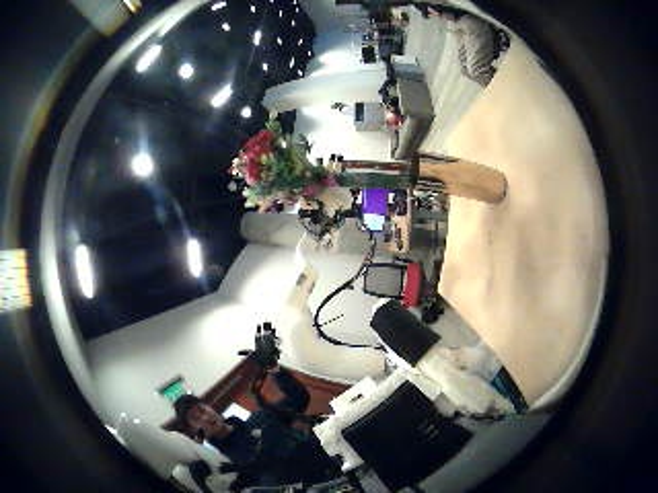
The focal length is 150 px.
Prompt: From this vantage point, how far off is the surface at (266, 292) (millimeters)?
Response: 2164 mm.

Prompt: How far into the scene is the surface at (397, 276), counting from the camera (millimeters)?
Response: 1862 mm.

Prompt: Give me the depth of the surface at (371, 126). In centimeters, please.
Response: 318.7 cm.

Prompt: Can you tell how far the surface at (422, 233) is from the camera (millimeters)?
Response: 2123 mm.

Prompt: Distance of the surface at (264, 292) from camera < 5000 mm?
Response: Yep.

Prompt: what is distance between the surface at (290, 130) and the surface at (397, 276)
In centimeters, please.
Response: 456.5 cm.

